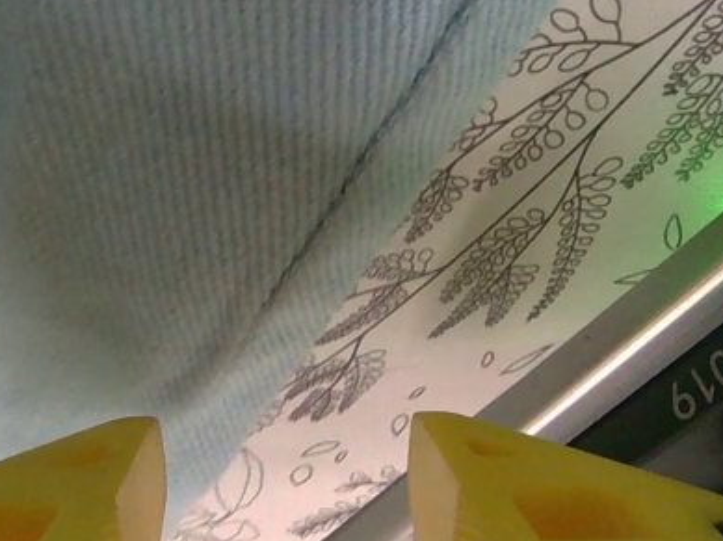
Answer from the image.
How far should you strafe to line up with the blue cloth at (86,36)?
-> left 0.020 m
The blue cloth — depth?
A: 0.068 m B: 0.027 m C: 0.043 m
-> A
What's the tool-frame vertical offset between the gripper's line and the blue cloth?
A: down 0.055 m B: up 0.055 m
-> B
